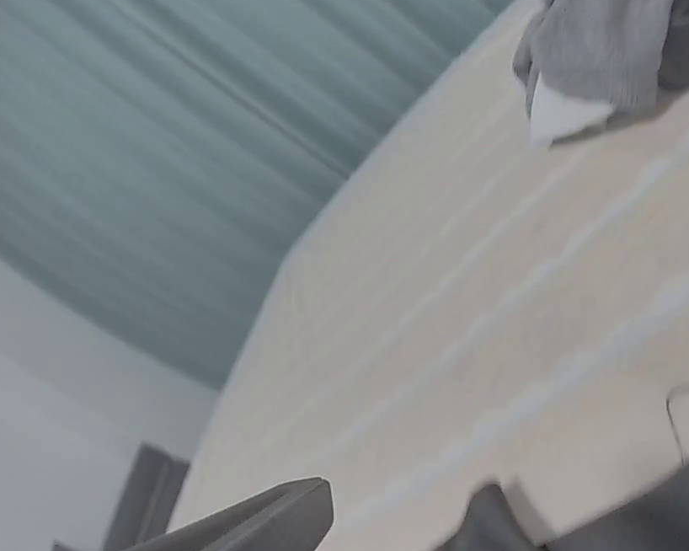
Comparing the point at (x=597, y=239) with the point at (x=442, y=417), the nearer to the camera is the point at (x=597, y=239).
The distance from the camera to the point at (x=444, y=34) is 50.6 inches.
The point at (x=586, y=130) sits 10.8 inches from the camera.
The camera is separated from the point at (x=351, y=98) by 58.8 inches.
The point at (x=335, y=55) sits 56.0 inches from the camera.
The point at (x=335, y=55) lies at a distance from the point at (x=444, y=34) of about 14.6 inches.
